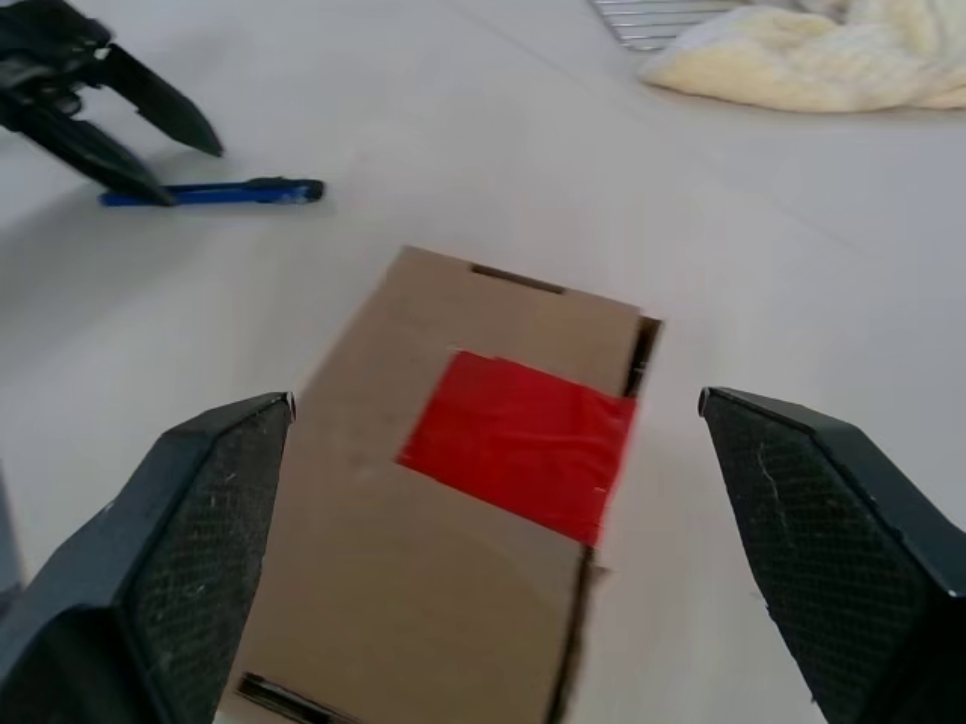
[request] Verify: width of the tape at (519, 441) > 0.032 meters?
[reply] Yes
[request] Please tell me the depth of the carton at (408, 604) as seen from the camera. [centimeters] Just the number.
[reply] 13
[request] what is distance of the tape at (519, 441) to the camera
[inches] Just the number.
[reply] 6
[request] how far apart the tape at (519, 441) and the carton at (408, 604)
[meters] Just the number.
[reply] 0.05
